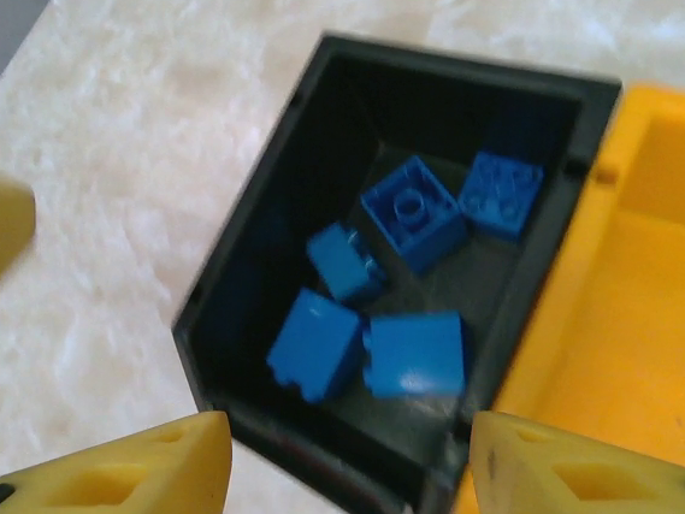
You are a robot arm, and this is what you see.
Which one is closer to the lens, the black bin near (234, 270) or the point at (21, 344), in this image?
Going with the black bin near (234, 270).
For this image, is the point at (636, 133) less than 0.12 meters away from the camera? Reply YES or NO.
NO.
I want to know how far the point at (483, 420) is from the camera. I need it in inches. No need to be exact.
Approximately 3 inches.
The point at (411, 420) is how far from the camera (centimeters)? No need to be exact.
Close to 22 centimeters.
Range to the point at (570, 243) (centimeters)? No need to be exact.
It's roughly 14 centimeters from the lens.
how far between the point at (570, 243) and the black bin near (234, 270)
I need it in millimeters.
I'd say 125 millimeters.
